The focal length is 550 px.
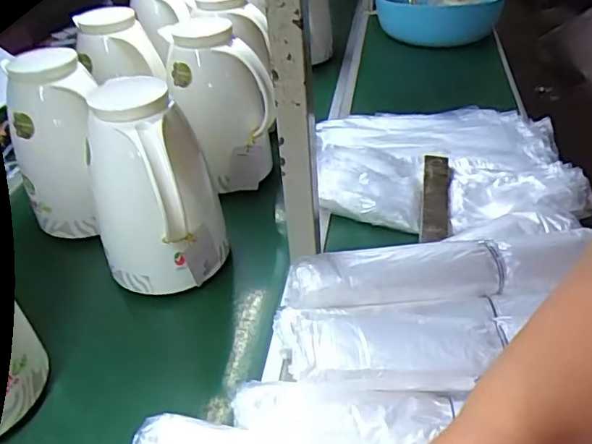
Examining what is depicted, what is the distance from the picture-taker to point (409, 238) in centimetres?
79.2

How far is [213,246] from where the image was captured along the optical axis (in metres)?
0.710

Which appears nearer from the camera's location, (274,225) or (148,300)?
(148,300)

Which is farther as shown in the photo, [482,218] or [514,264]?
[482,218]

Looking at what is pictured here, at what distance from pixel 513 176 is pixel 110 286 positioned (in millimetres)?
601

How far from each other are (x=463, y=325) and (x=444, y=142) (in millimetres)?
511

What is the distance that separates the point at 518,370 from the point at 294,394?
261mm

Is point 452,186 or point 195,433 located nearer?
point 195,433

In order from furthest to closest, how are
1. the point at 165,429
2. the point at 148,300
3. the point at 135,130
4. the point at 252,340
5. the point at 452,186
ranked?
the point at 452,186
the point at 148,300
the point at 252,340
the point at 135,130
the point at 165,429

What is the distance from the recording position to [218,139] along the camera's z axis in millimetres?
837

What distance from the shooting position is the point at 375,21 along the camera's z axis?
1587mm

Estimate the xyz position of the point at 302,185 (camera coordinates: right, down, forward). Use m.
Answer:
(0.007, -0.037, 0.550)

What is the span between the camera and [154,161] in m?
0.598

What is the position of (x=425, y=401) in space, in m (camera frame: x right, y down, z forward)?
(0.118, 0.164, 0.497)

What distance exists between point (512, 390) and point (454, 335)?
0.247 meters

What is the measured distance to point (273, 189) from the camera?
91.1cm

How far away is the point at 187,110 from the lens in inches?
32.39

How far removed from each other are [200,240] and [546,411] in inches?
19.30

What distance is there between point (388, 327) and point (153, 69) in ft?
1.980

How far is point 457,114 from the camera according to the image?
3.366 feet

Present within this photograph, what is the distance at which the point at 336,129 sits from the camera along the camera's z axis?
3.333 feet

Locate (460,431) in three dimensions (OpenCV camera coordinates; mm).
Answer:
(80, 102, 267)

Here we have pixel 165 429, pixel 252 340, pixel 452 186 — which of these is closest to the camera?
pixel 165 429
